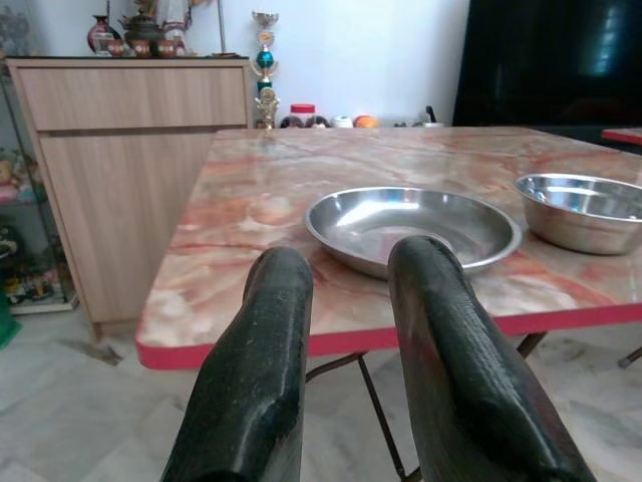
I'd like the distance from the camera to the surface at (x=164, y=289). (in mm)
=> 315mm
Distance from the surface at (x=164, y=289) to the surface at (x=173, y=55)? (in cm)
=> 95.0cm
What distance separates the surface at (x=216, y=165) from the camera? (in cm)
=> 67.7cm
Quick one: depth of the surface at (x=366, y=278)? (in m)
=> 0.327m
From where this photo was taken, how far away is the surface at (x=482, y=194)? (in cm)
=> 53.5cm
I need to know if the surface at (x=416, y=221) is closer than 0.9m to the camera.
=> Yes
